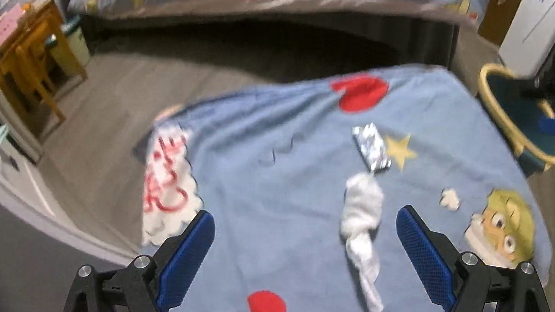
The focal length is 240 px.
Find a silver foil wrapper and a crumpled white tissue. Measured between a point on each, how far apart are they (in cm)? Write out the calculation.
Silver foil wrapper: pixel (370, 149), depth ≈ 27.2 cm
Crumpled white tissue: pixel (362, 234), depth ≈ 20.0 cm
Offset in the image plane ≈ 8.1 cm
Depth offset = 27.2 - 20.0 = 7.2 cm
Straight-line distance = √(offset in the image plane² + depth offset²) = √(8.1² + 7.2²) = 10.8 cm
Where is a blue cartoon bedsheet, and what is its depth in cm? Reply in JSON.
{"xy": [291, 200], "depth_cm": 23.7}
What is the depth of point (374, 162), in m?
0.263
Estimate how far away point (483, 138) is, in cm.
29.4
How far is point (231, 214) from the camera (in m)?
0.222
